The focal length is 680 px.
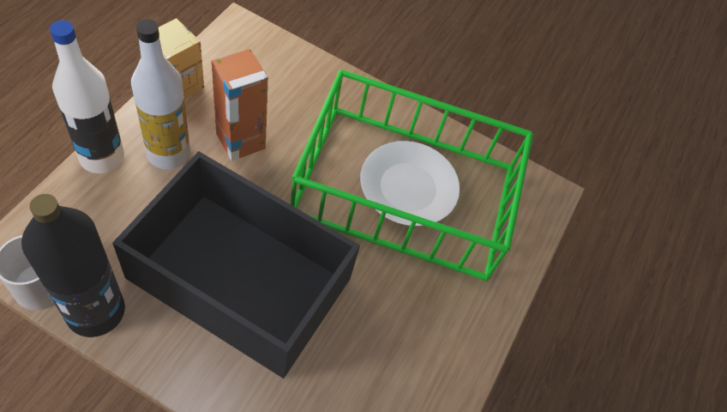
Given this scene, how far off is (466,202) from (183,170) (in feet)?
1.675

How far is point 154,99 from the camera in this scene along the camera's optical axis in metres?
1.033

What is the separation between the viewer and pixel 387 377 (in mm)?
1054

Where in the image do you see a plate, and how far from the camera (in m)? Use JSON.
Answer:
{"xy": [411, 180], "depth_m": 1.249}

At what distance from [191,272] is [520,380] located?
0.979m

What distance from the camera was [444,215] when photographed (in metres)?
1.201

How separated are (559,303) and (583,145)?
0.576 m

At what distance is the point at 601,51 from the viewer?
2.401 metres

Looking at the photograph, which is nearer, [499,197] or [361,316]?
[361,316]

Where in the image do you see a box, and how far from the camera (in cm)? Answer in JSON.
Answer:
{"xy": [240, 103], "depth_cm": 109.8}

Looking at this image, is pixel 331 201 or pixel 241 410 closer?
pixel 241 410

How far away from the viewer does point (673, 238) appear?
2.020 m

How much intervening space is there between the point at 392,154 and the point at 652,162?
1251 mm

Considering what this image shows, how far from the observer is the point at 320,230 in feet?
3.421

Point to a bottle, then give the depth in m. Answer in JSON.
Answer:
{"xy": [159, 102], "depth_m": 1.040}

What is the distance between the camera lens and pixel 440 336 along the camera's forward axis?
1.102m

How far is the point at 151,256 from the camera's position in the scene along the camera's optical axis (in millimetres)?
1099

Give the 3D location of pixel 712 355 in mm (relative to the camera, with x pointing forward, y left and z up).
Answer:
(1834, -944, -404)

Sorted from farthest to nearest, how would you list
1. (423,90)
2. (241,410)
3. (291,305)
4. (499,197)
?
1. (423,90)
2. (499,197)
3. (291,305)
4. (241,410)

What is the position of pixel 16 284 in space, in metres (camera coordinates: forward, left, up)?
(0.951, 0.486, -0.110)
